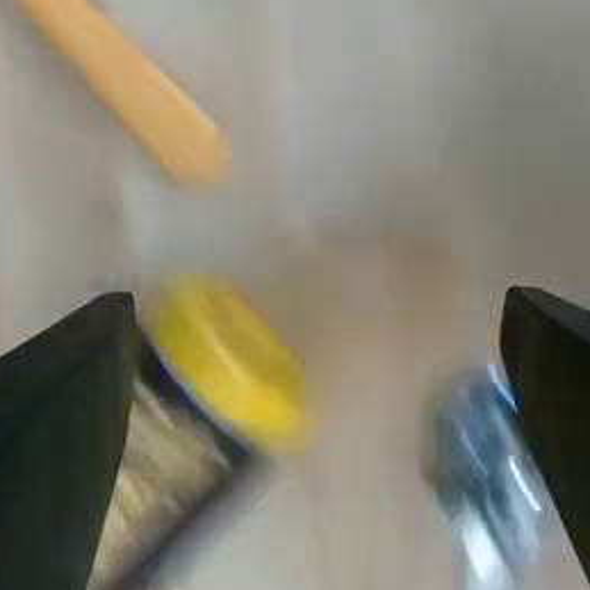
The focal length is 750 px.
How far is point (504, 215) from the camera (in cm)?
19.5
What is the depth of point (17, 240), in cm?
22.2
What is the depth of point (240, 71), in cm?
21.0
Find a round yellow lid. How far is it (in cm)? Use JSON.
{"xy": [226, 356], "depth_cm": 15.9}
